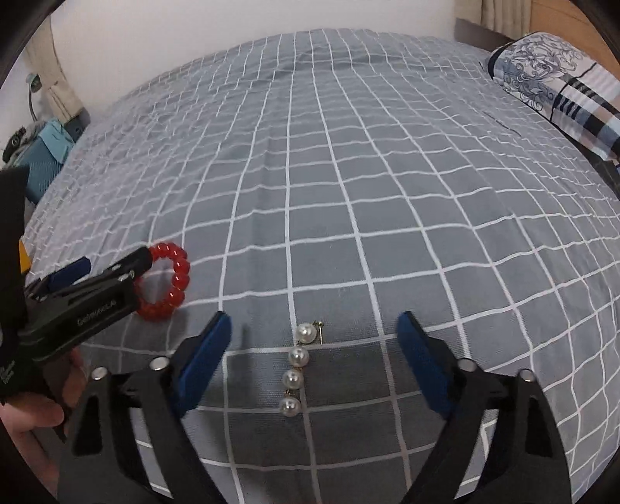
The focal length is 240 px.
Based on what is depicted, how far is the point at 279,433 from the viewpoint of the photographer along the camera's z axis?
0.331 ft

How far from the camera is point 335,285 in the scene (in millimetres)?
147

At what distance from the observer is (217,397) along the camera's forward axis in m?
0.12

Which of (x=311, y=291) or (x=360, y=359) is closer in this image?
(x=360, y=359)

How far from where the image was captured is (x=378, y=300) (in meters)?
0.14

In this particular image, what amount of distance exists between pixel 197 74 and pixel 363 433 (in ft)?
2.98

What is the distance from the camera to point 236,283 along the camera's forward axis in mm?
155

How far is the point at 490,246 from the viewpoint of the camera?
0.481 feet

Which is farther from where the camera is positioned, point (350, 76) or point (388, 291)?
point (350, 76)

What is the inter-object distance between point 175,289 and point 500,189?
0.987 ft

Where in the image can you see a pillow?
(561,85)

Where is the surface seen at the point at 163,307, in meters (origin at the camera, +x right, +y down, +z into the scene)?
(-0.116, 0.041, 0.150)

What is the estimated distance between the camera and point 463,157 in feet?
0.70

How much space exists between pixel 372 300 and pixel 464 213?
0.365 feet

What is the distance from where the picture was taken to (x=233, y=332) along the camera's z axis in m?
0.14

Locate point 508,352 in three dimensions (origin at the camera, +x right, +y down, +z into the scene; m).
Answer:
(0.120, 0.062, 0.104)

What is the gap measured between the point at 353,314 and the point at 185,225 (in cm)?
16.5

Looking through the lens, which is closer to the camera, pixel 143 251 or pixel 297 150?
pixel 143 251
